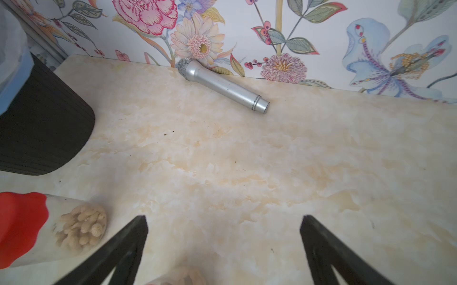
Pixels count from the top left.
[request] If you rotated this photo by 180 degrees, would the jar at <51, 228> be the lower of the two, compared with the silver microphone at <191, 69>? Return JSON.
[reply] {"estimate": "no"}
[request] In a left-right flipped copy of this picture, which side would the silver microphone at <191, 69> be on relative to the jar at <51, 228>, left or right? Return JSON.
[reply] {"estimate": "left"}
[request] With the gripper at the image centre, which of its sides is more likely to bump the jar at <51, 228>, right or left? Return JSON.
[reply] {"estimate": "left"}
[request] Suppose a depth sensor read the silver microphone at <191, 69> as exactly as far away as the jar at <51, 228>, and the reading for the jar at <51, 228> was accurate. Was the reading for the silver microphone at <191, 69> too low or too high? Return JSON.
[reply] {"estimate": "too low"}
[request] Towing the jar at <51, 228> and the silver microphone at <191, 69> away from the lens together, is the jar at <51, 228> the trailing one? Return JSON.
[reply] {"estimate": "yes"}
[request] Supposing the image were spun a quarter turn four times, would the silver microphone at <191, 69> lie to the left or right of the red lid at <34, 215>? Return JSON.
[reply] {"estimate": "right"}
